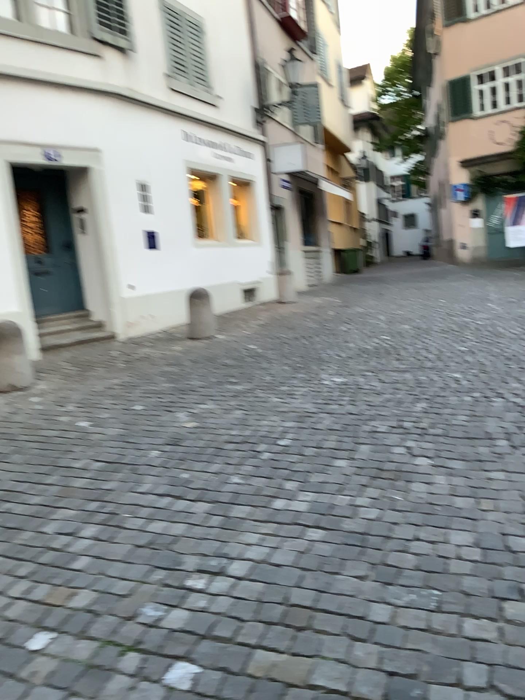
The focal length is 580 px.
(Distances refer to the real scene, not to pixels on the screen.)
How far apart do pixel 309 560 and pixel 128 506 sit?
105 cm

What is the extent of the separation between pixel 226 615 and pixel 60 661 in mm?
557

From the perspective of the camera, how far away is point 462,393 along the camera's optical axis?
14.2ft

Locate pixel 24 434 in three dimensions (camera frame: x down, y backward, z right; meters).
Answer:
(0.66, -4.14, -1.68)

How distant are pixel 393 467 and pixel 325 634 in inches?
54.3

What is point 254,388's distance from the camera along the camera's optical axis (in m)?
4.97

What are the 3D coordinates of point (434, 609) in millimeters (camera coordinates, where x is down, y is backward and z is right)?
(908, -1977, 589)

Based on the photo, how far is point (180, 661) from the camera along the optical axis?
181 centimetres

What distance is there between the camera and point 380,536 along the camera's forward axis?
246 centimetres

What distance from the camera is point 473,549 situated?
2312 millimetres

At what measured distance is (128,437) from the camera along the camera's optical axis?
3.97m

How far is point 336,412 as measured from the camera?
4.14 metres

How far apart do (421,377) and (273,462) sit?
1.93 meters

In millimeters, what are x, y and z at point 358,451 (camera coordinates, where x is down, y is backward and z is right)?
(642, -3430, 571)

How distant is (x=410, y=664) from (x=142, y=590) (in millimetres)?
1028

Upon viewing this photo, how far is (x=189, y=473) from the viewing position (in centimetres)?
330

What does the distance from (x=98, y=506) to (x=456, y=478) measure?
183 centimetres

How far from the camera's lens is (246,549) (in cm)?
244
